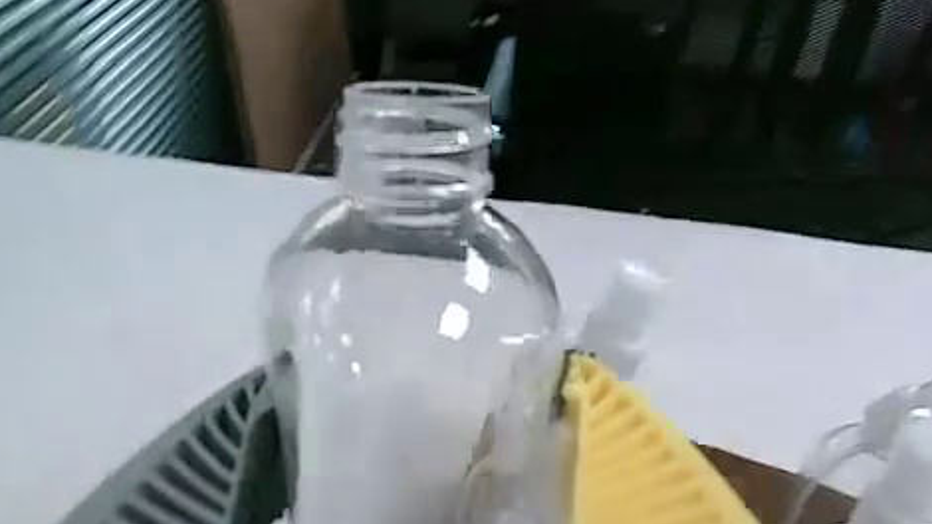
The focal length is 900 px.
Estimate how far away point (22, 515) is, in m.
0.33
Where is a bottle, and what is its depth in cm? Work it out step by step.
Position in the image: (407, 298)
Edge pixels: (270, 378), (557, 367)
Size in pixels = √((557 - 270)² + (378 - 367)²) = 287 px
Actual size ≈ 3.7 cm
Depth = focal length · actual size / size in pixels = 900 · 3.7 / 287 = 11.6 cm
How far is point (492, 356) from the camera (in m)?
0.11
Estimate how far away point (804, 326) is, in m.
0.43
